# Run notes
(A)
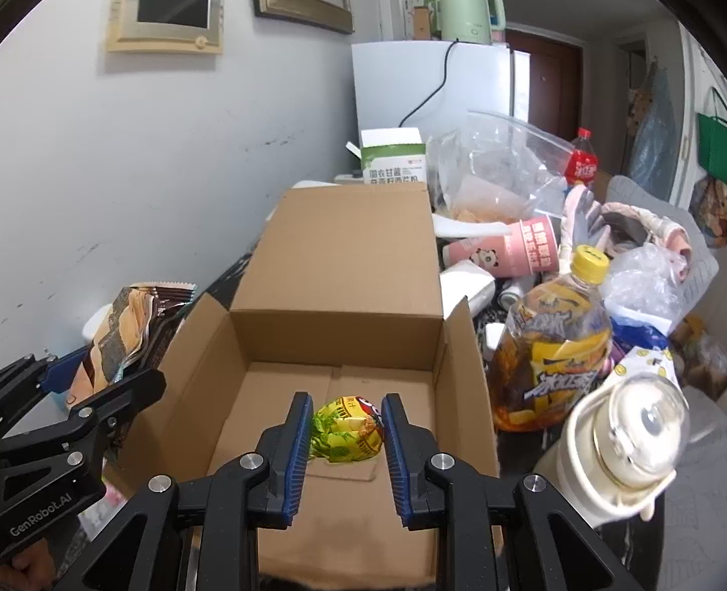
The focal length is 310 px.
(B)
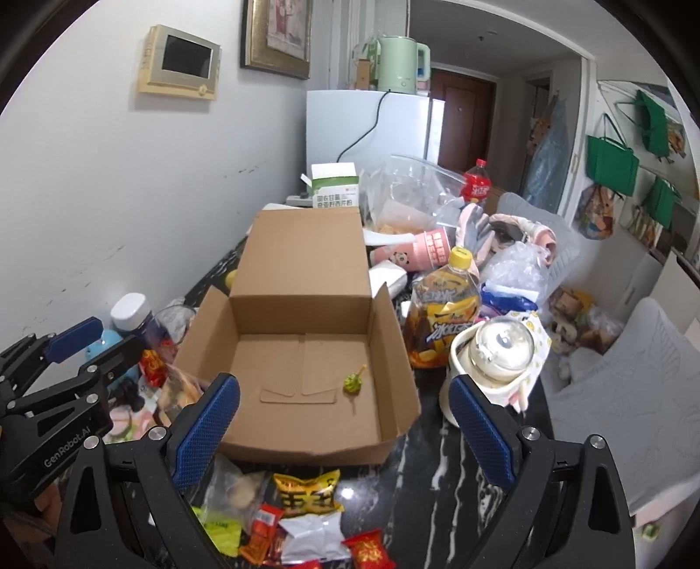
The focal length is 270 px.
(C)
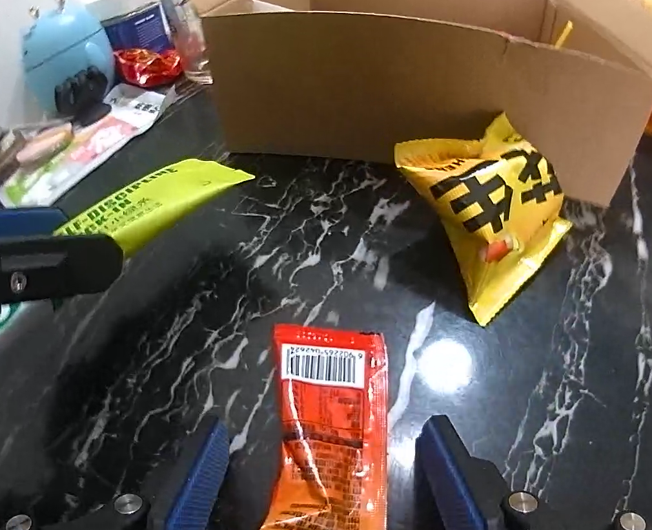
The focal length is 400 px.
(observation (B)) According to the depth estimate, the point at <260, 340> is 45.1cm from the camera.
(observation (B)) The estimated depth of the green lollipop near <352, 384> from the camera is 36.6cm.
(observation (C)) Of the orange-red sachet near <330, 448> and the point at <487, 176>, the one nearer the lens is the orange-red sachet near <330, 448>.
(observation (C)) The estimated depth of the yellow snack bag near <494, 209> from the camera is 13.8cm.
